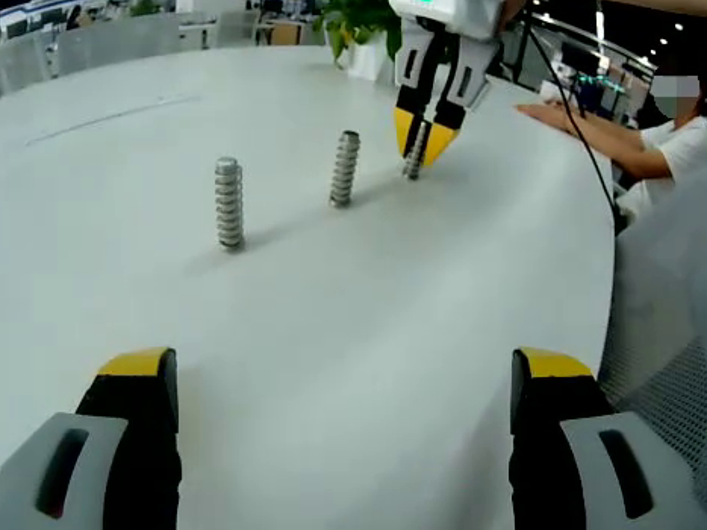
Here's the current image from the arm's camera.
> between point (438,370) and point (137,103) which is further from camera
point (137,103)
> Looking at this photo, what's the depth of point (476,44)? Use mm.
189
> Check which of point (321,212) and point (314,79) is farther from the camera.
point (314,79)
